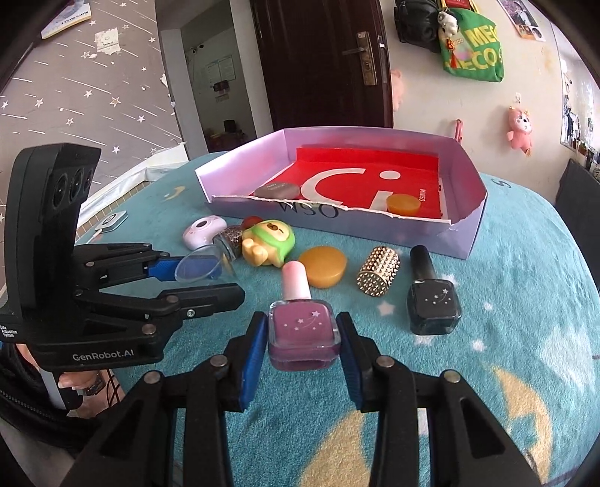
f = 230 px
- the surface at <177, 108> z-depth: 1.62 metres
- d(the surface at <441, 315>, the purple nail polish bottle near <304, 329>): 0.08 metres
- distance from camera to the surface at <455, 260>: 0.17 metres
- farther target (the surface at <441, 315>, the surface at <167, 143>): The surface at <167, 143>
